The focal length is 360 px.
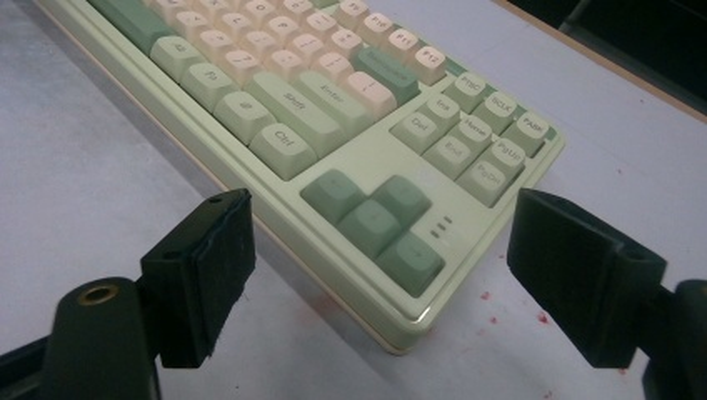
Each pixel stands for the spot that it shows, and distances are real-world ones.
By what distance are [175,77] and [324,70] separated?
68 mm

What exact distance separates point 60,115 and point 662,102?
0.46 metres

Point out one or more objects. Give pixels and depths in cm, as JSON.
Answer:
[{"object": "green arrow keys", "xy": [376, 220], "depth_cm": 13.0}]

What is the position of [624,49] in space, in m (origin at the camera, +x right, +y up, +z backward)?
(0.994, 0.554, -1.307)

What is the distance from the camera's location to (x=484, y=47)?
0.31 m

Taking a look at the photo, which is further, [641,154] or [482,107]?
[641,154]

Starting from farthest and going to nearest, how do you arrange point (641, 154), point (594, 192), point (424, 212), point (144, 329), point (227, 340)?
1. point (641, 154)
2. point (594, 192)
3. point (424, 212)
4. point (227, 340)
5. point (144, 329)

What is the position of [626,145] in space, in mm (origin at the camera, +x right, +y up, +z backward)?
(207, 42, -271)

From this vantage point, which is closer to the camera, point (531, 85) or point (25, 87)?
point (25, 87)

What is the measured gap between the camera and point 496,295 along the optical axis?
0.519 feet

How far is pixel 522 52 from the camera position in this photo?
32.8cm

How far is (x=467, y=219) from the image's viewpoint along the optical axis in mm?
148

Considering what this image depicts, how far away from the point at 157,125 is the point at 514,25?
1.149 feet

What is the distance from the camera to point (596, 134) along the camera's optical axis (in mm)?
271

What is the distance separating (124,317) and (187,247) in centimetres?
1.5

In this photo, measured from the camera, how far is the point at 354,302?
12.8cm

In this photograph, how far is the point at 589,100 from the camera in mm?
302

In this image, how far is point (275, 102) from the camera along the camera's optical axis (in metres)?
0.15
